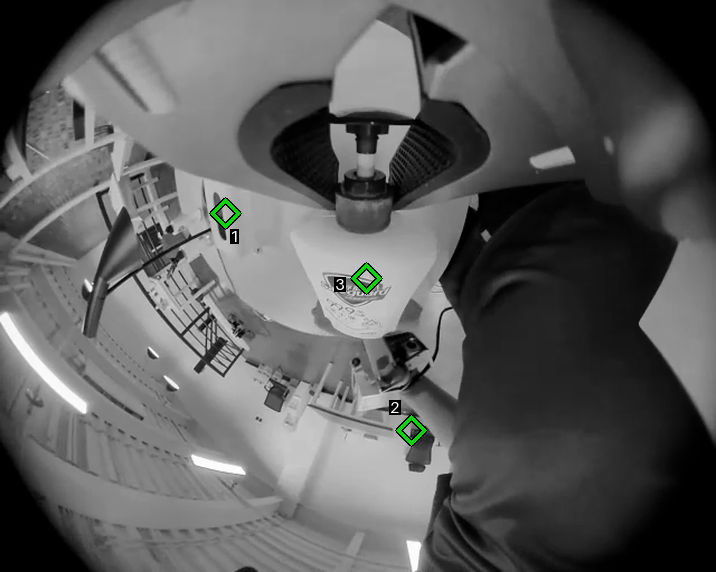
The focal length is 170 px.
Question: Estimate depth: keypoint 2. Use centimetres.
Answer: 279.0 centimetres.

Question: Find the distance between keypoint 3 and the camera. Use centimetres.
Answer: 10.0 centimetres.

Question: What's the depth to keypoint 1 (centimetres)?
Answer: 32.7 centimetres.

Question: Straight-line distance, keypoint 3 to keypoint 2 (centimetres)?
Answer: 403.1 centimetres.

